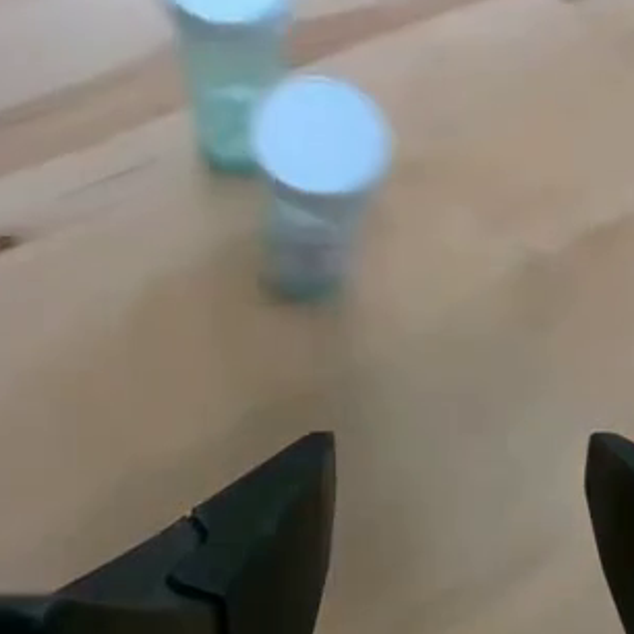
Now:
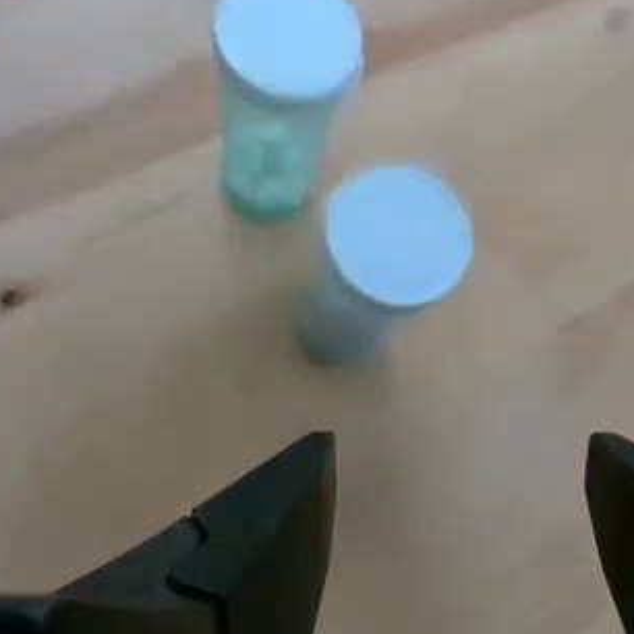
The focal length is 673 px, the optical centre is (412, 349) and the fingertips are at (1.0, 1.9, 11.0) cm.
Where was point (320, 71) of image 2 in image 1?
[252, 3]
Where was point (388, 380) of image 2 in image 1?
[352, 313]
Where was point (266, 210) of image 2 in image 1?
[237, 165]
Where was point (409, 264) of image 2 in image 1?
[326, 157]
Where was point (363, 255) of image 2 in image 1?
[290, 157]
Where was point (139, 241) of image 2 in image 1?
[119, 195]
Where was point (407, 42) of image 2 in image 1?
[370, 20]
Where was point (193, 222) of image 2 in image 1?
[170, 179]
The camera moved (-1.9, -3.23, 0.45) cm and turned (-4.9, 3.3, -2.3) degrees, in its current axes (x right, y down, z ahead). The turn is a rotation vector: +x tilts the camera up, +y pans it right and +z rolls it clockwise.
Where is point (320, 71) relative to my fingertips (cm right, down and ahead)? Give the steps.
Same point in image 1: (252, 3)
Lens distortion: small
Without the rotation = (252, 3) rotated by (4.9, -3.3, 2.3) degrees = (217, -87)
Shift in y = -87 - 71 = -158 px
Pixels from centre = -87 - 349 = -436 px
Depth = (focal length * move down - pixels from centre * move ahead) / shift = (673 * (-3.23) - (-436) * 0.45) / (-158) = (-2173.79 - (-196.2)) / (-158) = -1977.59 / (-158) = 12.5 cm
Right of the camera = (x - centre x) * depth / focal length = (320 - 412) * 12.5 / 673 = -1.7 cm
Down from the camera = (y - centre y) * depth / focal length = (71 - 349) * 12.5 / 673 = -5.2 cm
From the fingertips = (right, down, depth) - fingertips = (-1.7, -5.2, 12.5) - (1.0, 1.9, 11.0) = (-2.7, -7.1, 1.5) cm
Between the fingers? no
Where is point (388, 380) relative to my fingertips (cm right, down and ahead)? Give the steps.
Same point in image 1: (352, 313)
Lens distortion: small
Without the rotation = (352, 313) rotated by (4.9, -3.3, 2.3) degrees = (315, 251)
Shift in y = 251 - 380 = -129 px
Pixels from centre = 251 - 349 = -98 px
Depth = (focal length * move down - pixels from centre * move ahead) / shift = (673 * (-3.23) - (-98) * 0.45) / (-129) = (-2173.79 - (-44.1)) / (-129) = -2129.69 / (-129) = 16.5 cm
Right of the camera = (x - centre x) * depth / focal length = (388 - 412) * 16.5 / 673 = -0.6 cm
Down from the camera = (y - centre y) * depth / focal length = (380 - 349) * 16.5 / 673 = 0.8 cm
From the fingertips = (right, down, depth) - fingertips = (-0.6, 0.8, 16.5) - (1.0, 1.9, 11.0) = (-1.6, -1.1, 5.5) cm
Between the fingers? no
